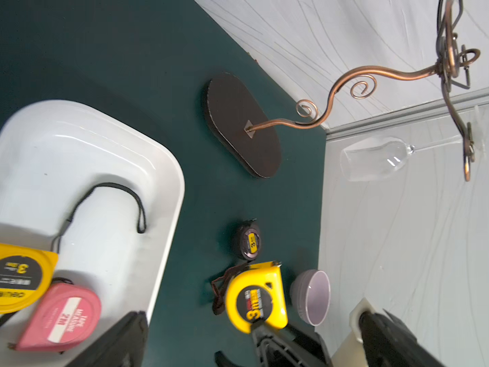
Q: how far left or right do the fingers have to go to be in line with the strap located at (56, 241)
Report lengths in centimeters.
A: left by 21.5
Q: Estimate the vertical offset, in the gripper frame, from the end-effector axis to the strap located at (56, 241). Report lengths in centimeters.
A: down by 6.1
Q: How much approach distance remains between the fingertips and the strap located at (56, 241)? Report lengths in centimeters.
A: 13.7
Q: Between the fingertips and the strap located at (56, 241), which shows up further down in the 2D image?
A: the fingertips
